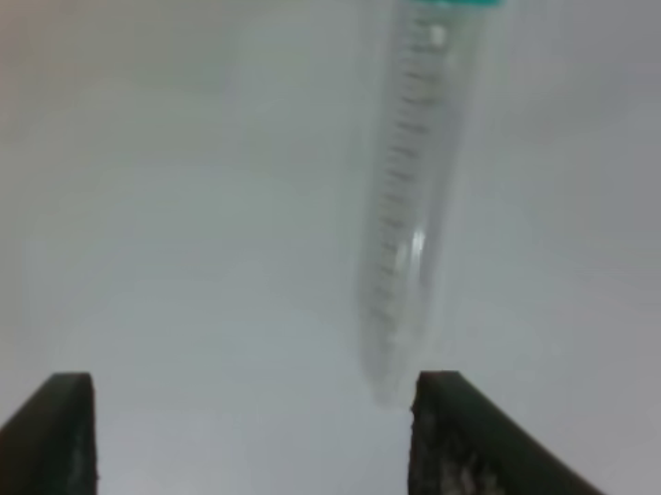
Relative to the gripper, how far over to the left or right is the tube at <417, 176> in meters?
right 0.052
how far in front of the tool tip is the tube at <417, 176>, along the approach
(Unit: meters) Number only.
0.110
